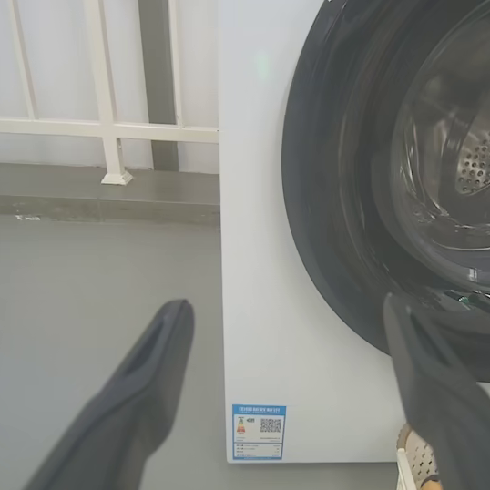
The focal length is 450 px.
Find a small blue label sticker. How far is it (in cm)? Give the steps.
Position in the image: (259, 433)
Endpoints: (233, 432), (284, 433)
Span in pixels = √((284 - 233)² + (433 - 432)²) = 51 px
Actual span ≈ 6.5 cm
Distance from the camera = focal length · actual span / span in pixels = 450 · 6.5 / 51 = 57.4 cm
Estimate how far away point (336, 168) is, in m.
0.38
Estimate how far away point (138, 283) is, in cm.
100.2
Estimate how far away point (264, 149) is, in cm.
39.2
